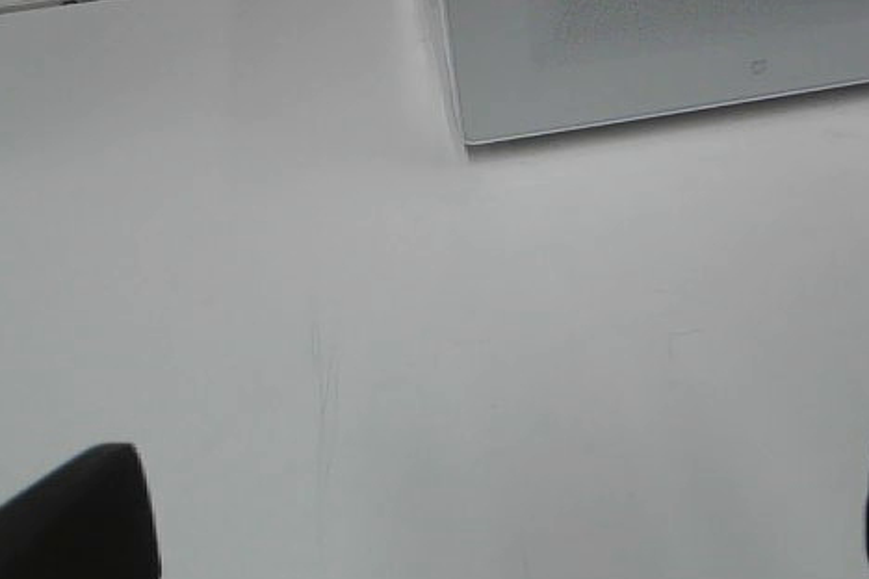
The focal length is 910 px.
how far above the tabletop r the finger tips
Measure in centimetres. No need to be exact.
about 25 centimeters
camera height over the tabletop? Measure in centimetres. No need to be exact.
about 36 centimeters
